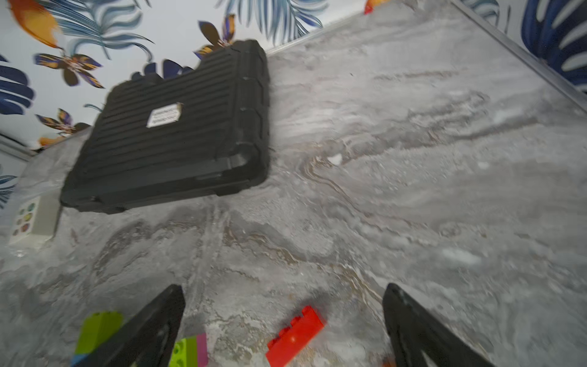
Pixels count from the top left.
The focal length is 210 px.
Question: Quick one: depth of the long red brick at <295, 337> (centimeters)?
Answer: Around 20.9 centimeters

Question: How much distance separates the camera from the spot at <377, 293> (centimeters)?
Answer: Around 23.2 centimeters

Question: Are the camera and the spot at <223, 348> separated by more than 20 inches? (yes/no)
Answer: No

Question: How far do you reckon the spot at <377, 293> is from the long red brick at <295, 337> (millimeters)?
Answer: Around 102 millimeters

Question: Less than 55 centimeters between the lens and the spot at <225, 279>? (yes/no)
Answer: Yes

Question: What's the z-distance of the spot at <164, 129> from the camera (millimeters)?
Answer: Around 357 millimeters

